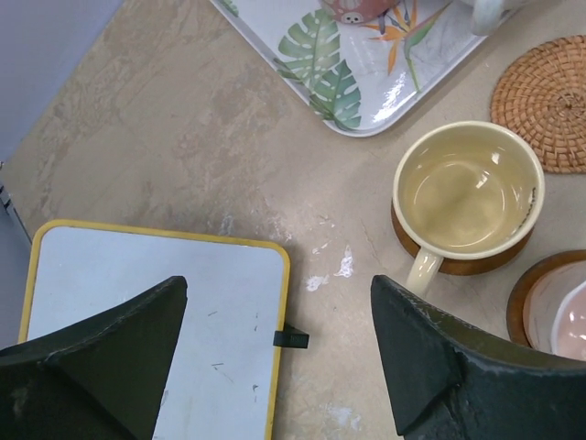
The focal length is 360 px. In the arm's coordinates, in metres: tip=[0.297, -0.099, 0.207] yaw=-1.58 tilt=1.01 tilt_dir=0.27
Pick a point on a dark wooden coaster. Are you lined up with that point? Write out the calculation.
Dark wooden coaster: at (464, 268)
Spot straight below the gripper: (368, 274)
Error right in the image ≈ 0.079 m
Error up in the image ≈ 0.007 m
Image right, in the arm's axes = (cos(yaw), sin(yaw)) = (cos(-1.58), sin(-1.58)) = (-0.009, -1.000)
Image up, in the arm's axes = (-sin(yaw), cos(yaw)) = (1.000, -0.009)
Move = error right · image right + error up · image up = 0.079 · (-0.009, -1.000) + 0.007 · (1.000, -0.009) = (0.006, -0.079) m
Goal = tip + move = (0.297, -0.099) + (0.006, -0.079) = (0.303, -0.178) m
Length of the move = √(0.006² + (-0.079)²) = 0.079 m
Lined up (within 0.02 m)? 0.079 ≥ 0.02, so no
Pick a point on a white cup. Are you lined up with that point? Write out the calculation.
White cup: at (469, 190)
Spot straight below the gripper: (368, 274)
Error right in the image ≈ 0.085 m
Error up in the image ≈ 0.068 m
Image right, in the arm's axes = (cos(yaw), sin(yaw)) = (cos(-1.58), sin(-1.58)) = (-0.009, -1.000)
Image up, in the arm's axes = (-sin(yaw), cos(yaw)) = (1.000, -0.009)
Move = error right · image right + error up · image up = 0.085 · (-0.009, -1.000) + 0.068 · (1.000, -0.009) = (0.067, -0.086) m
Goal = tip + move = (0.297, -0.099) + (0.067, -0.086) = (0.364, -0.185) m
Length of the move = √(0.067² + (-0.086)²) = 0.109 m
Lined up (within 0.02 m)? 0.109 ≥ 0.02, so no
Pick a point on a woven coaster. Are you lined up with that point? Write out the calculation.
Woven coaster: at (540, 93)
Spot straight below the gripper: (368, 274)
Error right in the image ≈ 0.141 m
Error up in the image ≈ 0.142 m
Image right, in the arm's axes = (cos(yaw), sin(yaw)) = (cos(-1.58), sin(-1.58)) = (-0.009, -1.000)
Image up, in the arm's axes = (-sin(yaw), cos(yaw)) = (1.000, -0.009)
Move = error right · image right + error up · image up = 0.141 · (-0.009, -1.000) + 0.142 · (1.000, -0.009) = (0.141, -0.142) m
Goal = tip + move = (0.297, -0.099) + (0.141, -0.142) = (0.438, -0.241) m
Length of the move = √(0.141² + (-0.142)²) = 0.200 m
Lined up (within 0.02 m)? 0.200 ≥ 0.02, so no
